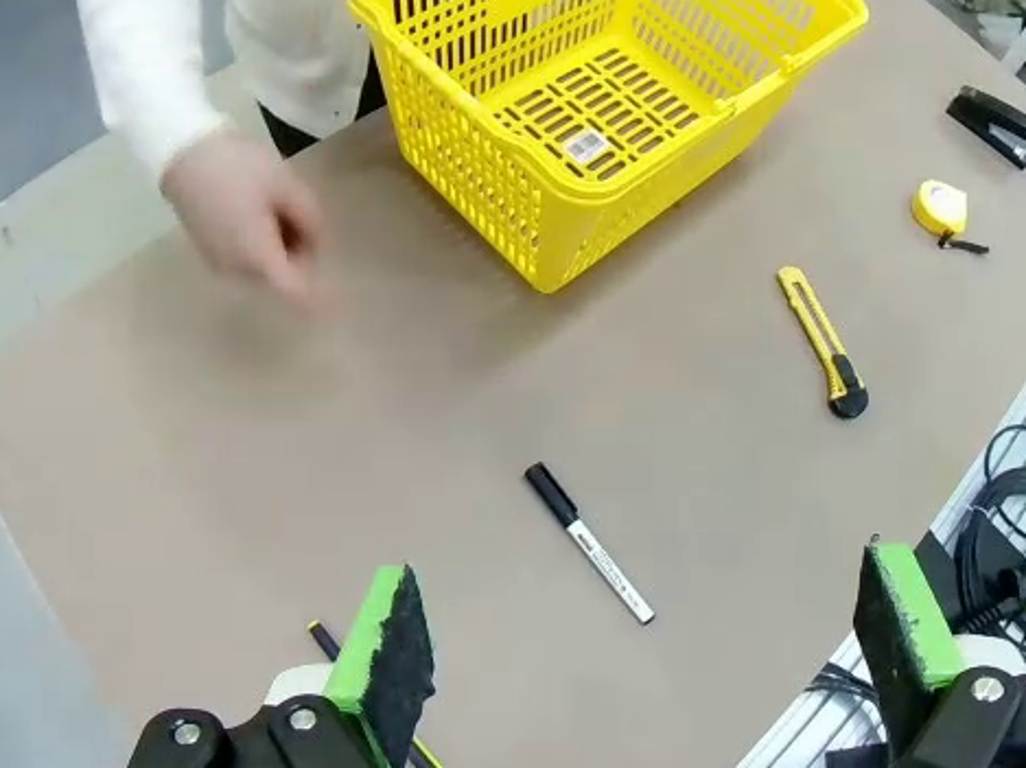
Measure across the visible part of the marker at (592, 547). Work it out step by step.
Real size ≈ 13.7 cm
Edges: (531, 466), (648, 622)
Size in pixels = √((648 - 531)² + (622 - 466)²) = 195 px
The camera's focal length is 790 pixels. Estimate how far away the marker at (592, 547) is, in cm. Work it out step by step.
Depth = focal length · real size / size in pixels = 790 · 13.7 / 195 = 55.5 cm
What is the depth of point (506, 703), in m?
0.480
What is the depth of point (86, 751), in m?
1.017
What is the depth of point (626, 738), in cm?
48.4
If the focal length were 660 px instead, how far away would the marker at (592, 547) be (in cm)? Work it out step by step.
Depth = focal length · real size / size in pixels = 660 · 13.7 / 195 = 46.4 cm
